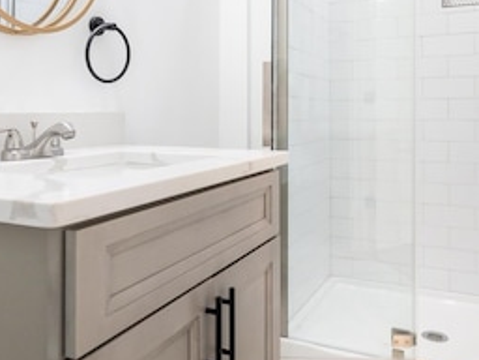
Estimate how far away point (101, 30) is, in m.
1.468
